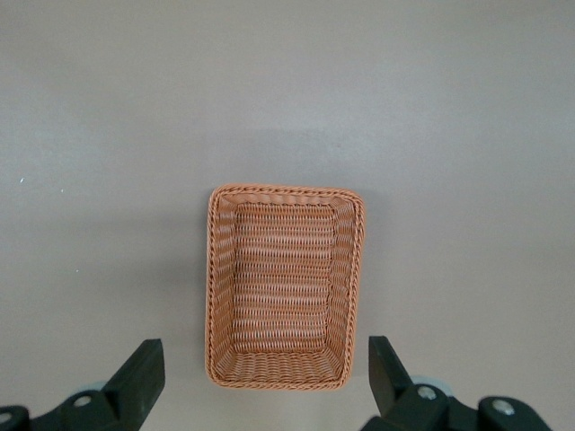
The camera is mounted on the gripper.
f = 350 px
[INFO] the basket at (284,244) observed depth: 60.3 centimetres
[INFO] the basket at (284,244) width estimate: 24.0 centimetres
